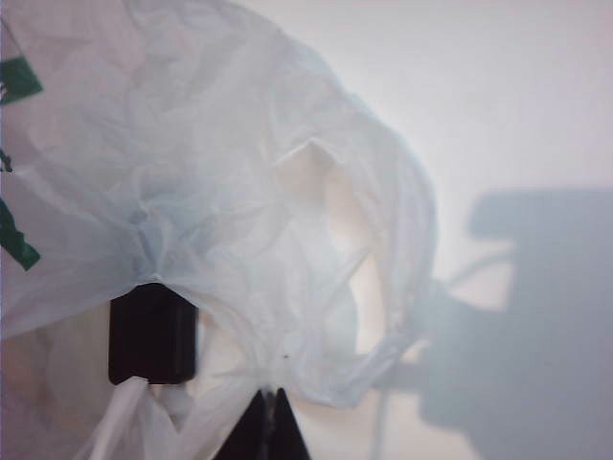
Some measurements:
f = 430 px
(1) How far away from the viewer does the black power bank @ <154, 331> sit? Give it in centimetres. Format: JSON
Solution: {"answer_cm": 30.3}
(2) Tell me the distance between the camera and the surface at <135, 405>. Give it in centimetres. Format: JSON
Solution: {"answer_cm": 30.1}
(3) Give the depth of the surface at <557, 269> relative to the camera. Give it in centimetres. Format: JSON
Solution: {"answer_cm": 22.6}
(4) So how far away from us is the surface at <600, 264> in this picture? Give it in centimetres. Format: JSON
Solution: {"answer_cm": 21.9}
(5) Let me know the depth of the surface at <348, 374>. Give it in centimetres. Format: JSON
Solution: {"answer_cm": 25.3}
